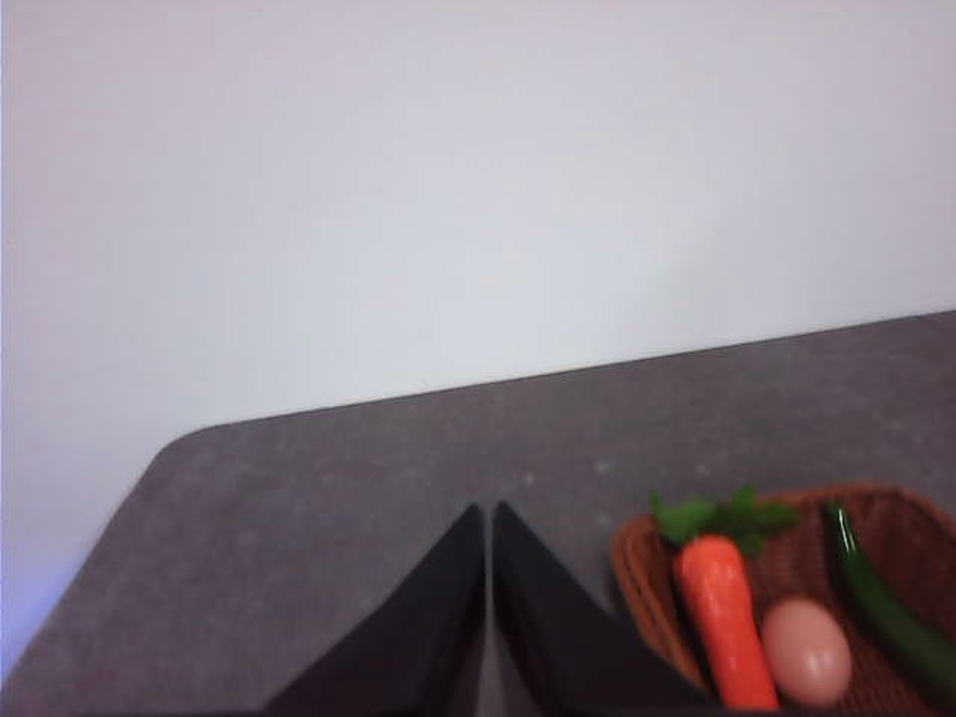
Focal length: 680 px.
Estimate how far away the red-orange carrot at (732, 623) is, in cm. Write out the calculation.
Real size ~ 2.9 cm
Edge pixels: (699, 632), (752, 618)
Size in the image = sqrt((752 - 699)**2 + (632 - 618)**2) = 55 px
Distance = focal length * real size / size in the image = 680 * 2.9 / 55 = 35.9 cm
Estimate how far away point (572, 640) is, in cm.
7.8
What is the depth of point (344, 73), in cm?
62.8
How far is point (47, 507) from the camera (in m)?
0.78
